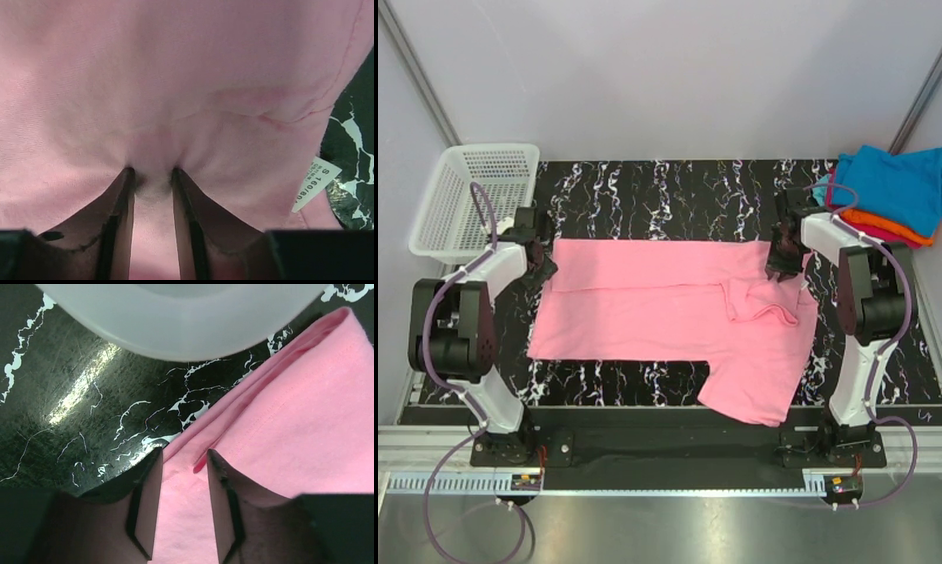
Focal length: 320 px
> Should the TCP slide left or right to align with the white label located at (315, 182)? Format: JSON
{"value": "right"}
